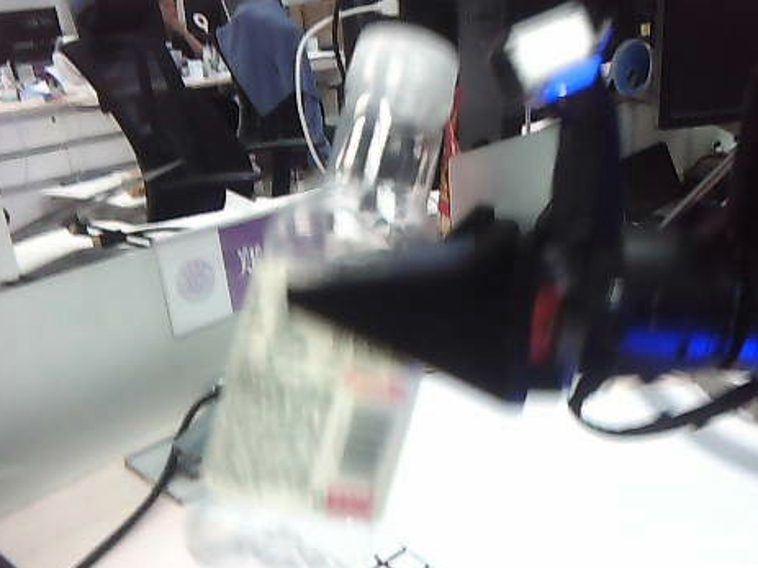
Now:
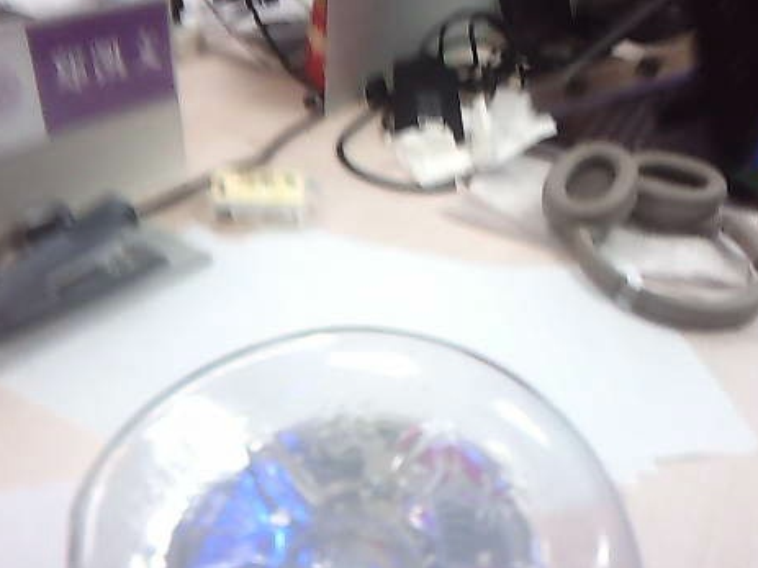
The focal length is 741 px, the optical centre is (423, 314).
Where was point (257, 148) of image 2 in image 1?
hidden
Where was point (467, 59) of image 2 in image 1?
hidden
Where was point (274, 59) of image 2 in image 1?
hidden
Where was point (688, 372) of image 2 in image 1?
out of view
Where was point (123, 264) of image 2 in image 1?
hidden
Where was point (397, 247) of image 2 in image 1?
hidden
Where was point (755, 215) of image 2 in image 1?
out of view
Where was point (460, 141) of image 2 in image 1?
hidden
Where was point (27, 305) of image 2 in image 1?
hidden
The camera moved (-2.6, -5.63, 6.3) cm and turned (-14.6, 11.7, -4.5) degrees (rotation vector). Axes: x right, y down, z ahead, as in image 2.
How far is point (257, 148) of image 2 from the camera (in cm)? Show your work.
In image 1: hidden, so can't triangulate
Estimated depth ~ 74.1 cm
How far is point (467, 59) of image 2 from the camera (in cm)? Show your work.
In image 1: hidden, so can't triangulate
Estimated depth ~ 95.7 cm
